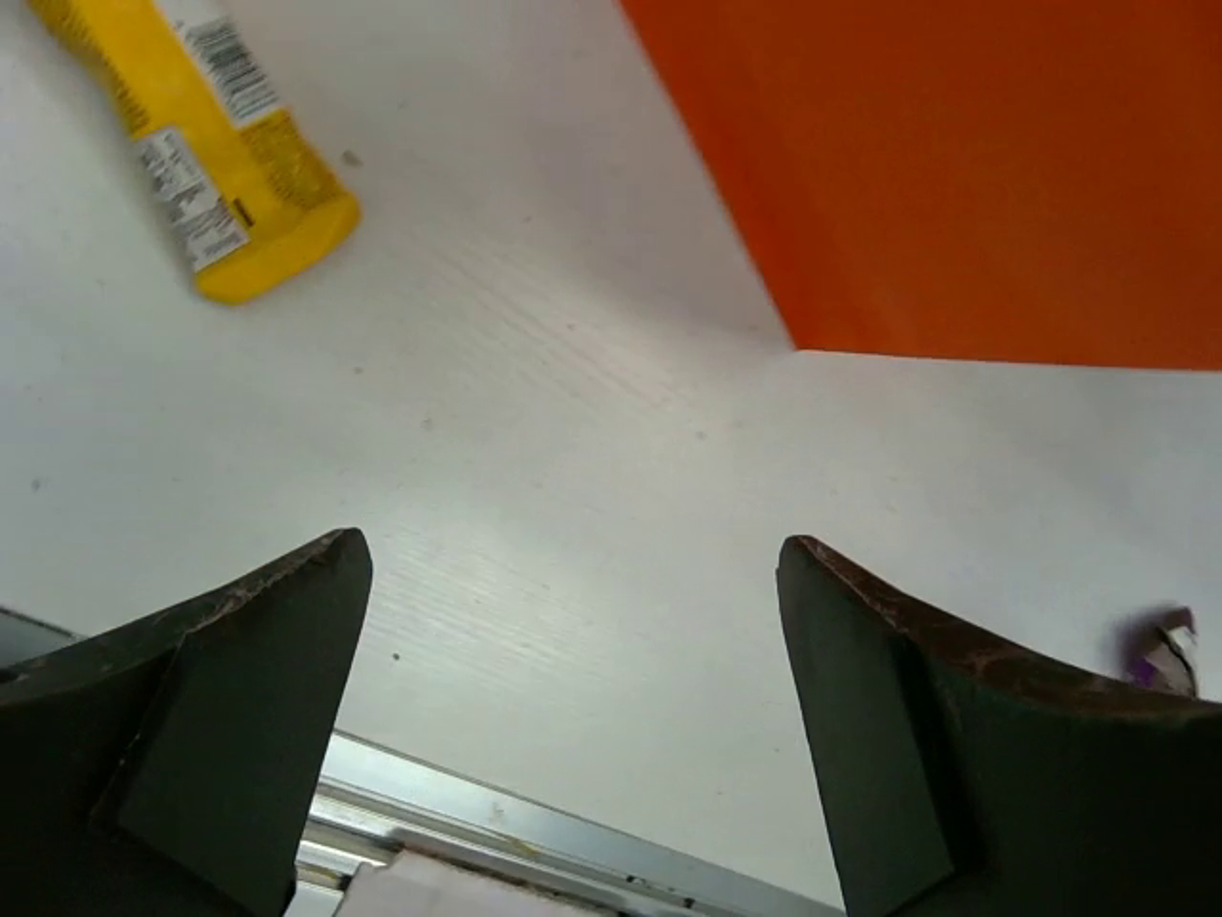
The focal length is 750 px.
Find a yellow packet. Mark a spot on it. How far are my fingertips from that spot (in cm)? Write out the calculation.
Where the fingertips would meet: pixel (569, 550), depth ≈ 14.9 cm
Yellow packet: pixel (256, 209), depth ≈ 26.2 cm
Forward = object depth − fingertip depth = 26.2 − 14.9 = 11.3 cm
Right of the fingertips ≈ -11.4 cm
Down from the fingertips ≈ -10.7 cm
Total distance = √(forward² + right² + down²) = √(11.3² + (-11.4)² + (-10.7)²) = 19.3 cm
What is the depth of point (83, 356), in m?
0.266
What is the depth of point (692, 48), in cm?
28.6
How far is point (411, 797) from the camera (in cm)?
33.3
